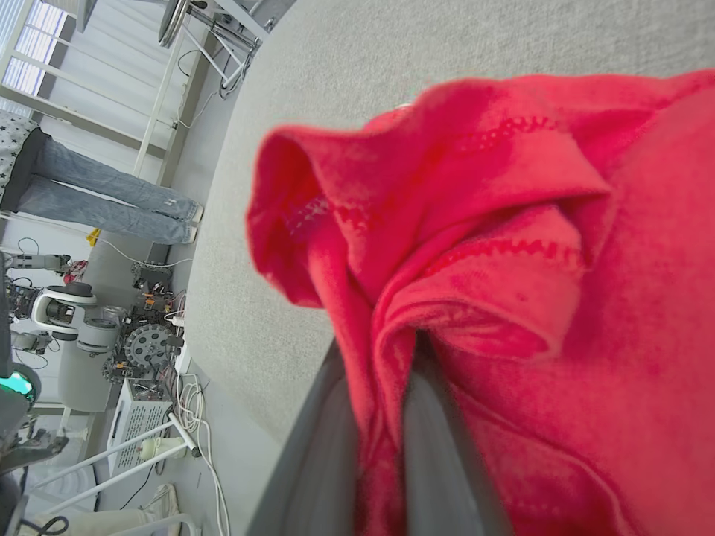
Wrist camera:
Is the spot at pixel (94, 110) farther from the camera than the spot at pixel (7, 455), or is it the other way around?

spot at pixel (94, 110)

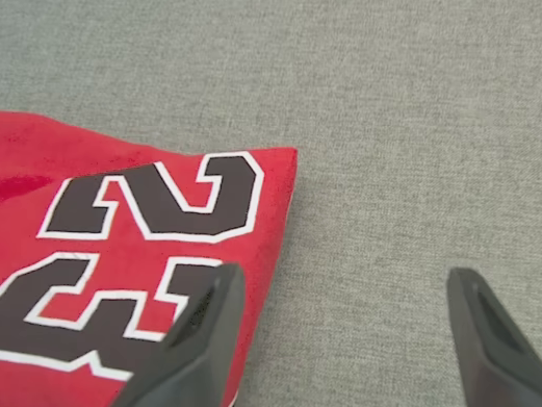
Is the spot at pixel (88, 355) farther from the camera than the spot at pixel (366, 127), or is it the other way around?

spot at pixel (366, 127)

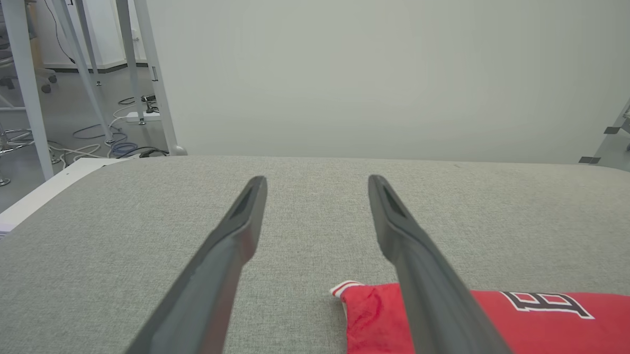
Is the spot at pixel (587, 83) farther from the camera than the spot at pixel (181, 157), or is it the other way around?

spot at pixel (587, 83)

